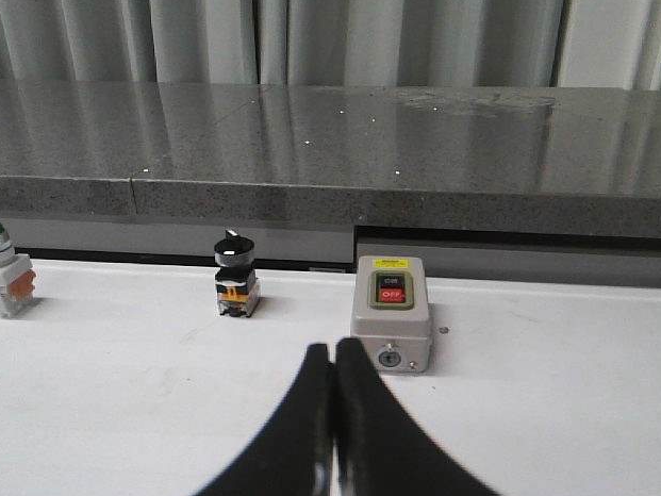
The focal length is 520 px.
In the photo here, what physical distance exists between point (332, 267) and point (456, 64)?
0.694m

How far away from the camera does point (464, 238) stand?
0.525m

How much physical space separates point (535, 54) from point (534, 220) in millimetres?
678

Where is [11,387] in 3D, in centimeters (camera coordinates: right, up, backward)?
(-23.4, -10.2, -38.9)

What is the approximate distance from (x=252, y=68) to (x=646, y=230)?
2.745 feet

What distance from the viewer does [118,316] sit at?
1.560 feet

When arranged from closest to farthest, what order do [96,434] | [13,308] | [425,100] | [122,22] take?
[96,434], [13,308], [425,100], [122,22]

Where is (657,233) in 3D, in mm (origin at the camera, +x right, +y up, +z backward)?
(294, 13, -476)

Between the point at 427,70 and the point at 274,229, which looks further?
the point at 427,70

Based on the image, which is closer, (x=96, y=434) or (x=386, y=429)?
(x=386, y=429)

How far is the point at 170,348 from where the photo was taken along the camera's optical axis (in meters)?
0.433

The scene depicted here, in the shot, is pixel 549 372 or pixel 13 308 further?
pixel 13 308

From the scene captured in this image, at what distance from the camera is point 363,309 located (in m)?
0.393

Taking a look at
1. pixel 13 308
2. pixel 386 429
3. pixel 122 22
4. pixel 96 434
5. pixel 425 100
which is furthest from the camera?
pixel 122 22

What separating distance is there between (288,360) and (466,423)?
14.2 cm

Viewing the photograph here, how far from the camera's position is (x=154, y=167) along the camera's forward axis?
1.831 ft

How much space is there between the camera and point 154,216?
0.537 metres

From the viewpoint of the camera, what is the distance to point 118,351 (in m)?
0.428

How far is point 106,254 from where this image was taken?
577mm

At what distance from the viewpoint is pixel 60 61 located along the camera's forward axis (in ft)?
3.870

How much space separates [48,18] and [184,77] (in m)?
0.326

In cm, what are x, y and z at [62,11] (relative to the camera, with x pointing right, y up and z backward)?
(-56.9, 50.2, -111.1)

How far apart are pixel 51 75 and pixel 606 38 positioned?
1161 mm
